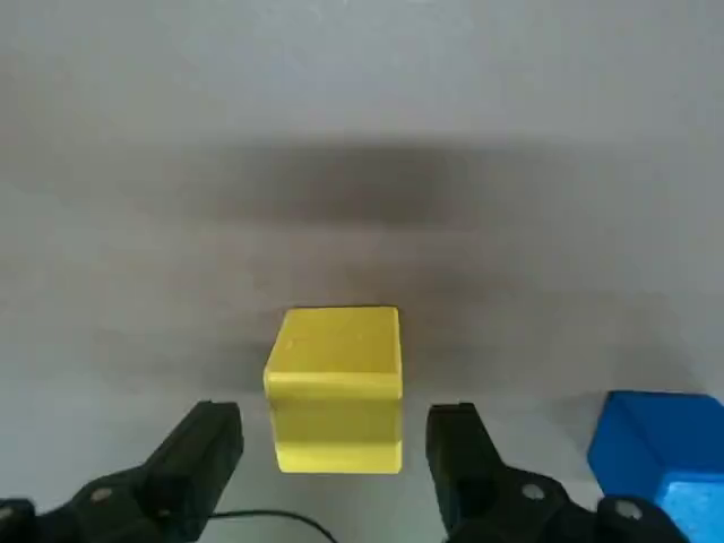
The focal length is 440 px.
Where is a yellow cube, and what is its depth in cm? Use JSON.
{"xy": [336, 389], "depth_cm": 15.2}
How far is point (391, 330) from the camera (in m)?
0.175
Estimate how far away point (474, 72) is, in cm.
15.5
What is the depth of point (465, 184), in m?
0.172
